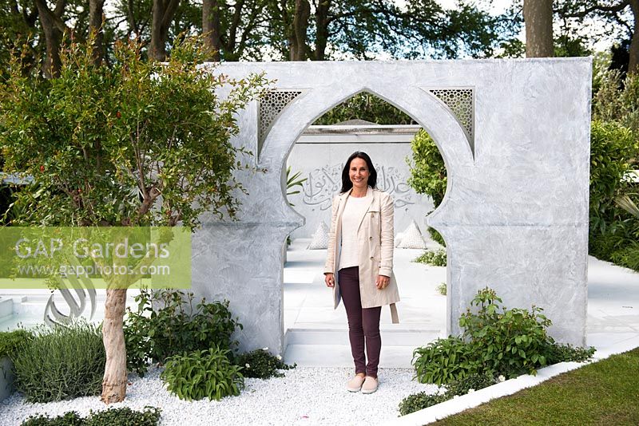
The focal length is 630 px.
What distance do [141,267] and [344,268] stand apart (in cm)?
151

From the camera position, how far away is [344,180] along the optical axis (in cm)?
499

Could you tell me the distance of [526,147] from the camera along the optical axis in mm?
5305

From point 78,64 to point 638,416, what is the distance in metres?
4.36

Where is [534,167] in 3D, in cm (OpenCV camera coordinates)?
(183, -39, 532)

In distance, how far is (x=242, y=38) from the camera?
19062 millimetres

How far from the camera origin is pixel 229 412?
442cm

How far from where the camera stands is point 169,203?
14.4 feet

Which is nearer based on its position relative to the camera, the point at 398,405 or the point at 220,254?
the point at 398,405

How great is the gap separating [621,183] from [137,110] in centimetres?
824

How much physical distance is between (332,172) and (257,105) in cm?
1043

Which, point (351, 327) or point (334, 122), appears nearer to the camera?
point (351, 327)

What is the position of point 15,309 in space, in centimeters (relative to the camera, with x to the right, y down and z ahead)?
(-391, 125, 806)

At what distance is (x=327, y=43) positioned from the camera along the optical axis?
67.2 feet

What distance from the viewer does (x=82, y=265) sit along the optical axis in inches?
193

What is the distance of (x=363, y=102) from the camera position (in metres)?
22.3

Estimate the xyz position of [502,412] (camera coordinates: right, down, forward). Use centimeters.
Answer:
(123, 134, 421)

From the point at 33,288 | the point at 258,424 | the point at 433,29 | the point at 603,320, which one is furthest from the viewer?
the point at 433,29

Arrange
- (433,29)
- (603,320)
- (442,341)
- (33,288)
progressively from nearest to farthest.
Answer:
(442,341), (603,320), (33,288), (433,29)

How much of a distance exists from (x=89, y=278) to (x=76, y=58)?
2850mm

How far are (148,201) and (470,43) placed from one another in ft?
53.9

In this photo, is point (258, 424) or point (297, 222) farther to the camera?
point (297, 222)

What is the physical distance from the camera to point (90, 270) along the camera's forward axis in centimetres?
609
